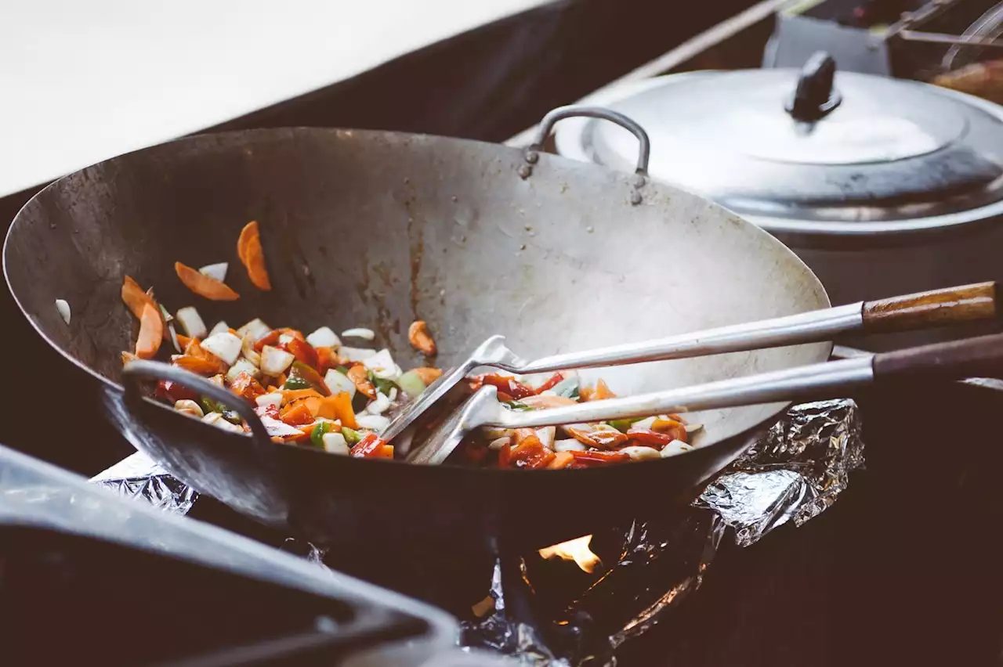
Of the two, the metal spatula at x=728, y=337 and the wok handle at x=194, y=386, the farther is the metal spatula.
A straight line from the long metal handle at x=707, y=395 to the wooden spatula handle at x=932, y=308 would be 13.7 centimetres long.
